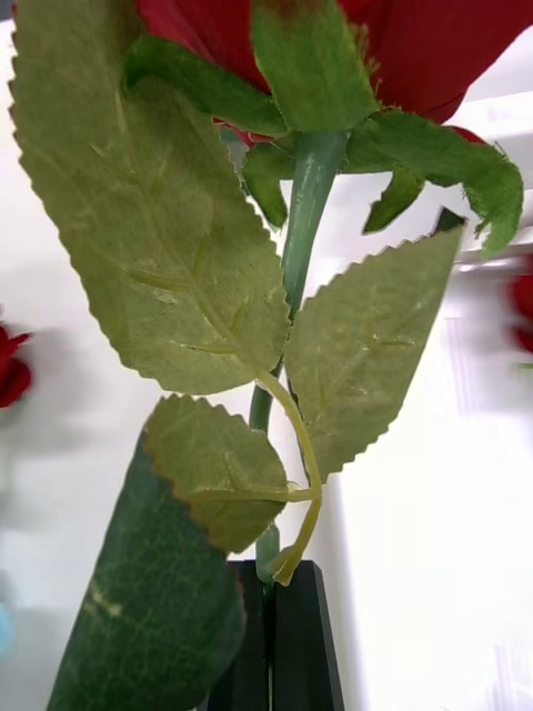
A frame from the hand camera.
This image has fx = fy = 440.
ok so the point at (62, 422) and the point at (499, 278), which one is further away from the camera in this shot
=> Probably the point at (62, 422).
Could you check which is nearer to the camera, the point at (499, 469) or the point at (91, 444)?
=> The point at (499, 469) is closest.
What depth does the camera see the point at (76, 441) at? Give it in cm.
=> 28.3 cm or so.
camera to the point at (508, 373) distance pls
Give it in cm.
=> Estimated at 24.1 cm.
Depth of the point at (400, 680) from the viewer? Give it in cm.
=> It's about 23.7 cm away.
